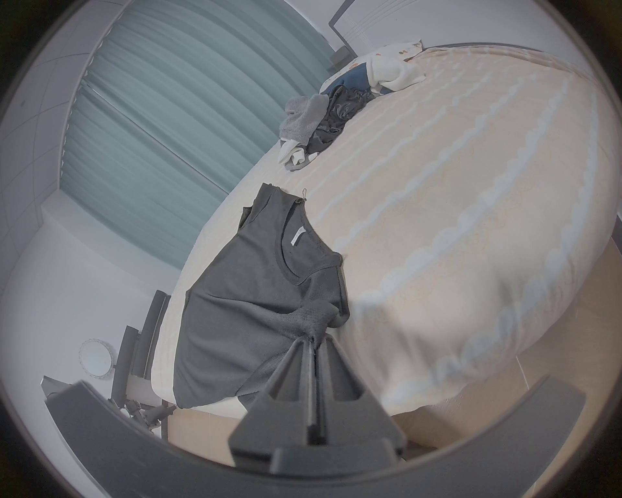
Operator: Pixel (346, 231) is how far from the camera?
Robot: 19.5 centimeters
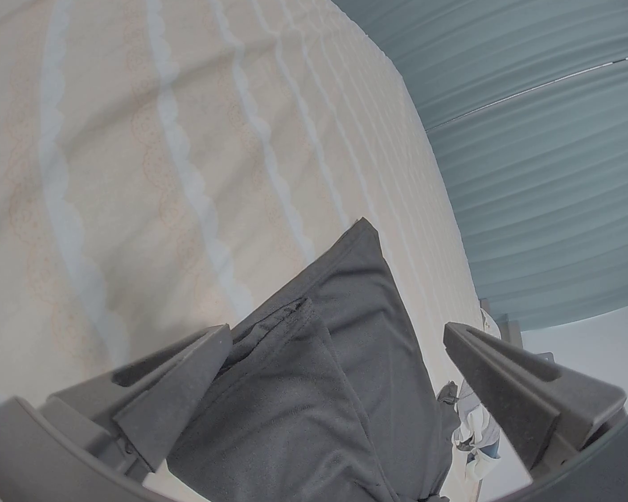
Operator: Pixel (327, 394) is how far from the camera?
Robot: 18.5 centimeters
